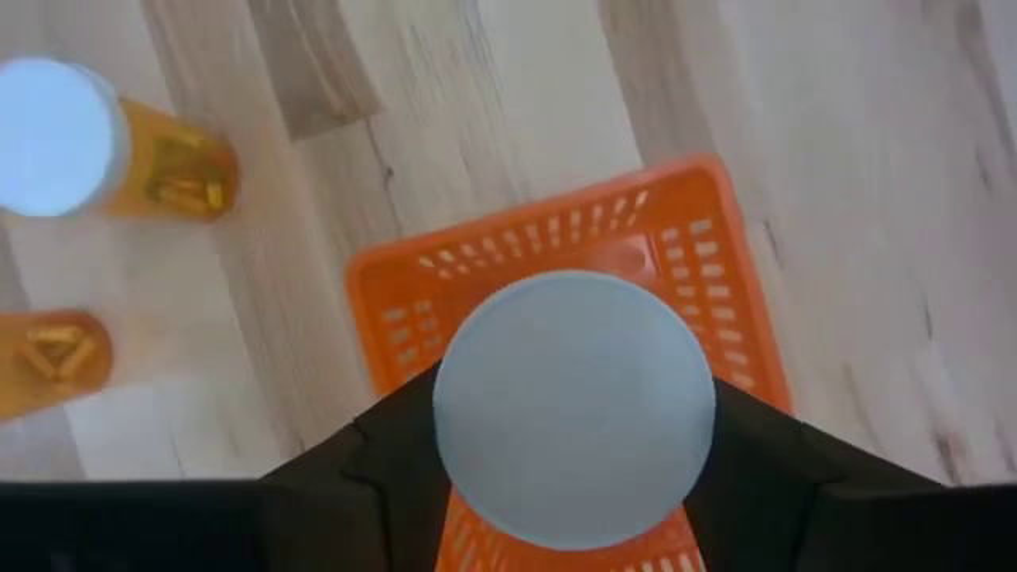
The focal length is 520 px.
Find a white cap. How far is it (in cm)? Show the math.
Position in the image: (65, 134)
Endpoints: (65, 64), (65, 213)
Apparent size = 213 - 64 = 149 px
True size ≈ 4.2 cm
Depth = focal length · true size / apparent size = 520 · 4.2 / 149 = 14.7 cm
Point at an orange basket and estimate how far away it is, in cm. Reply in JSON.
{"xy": [647, 229], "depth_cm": 18.9}
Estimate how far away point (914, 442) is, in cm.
19.5
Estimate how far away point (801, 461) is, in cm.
6.2
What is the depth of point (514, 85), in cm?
20.0
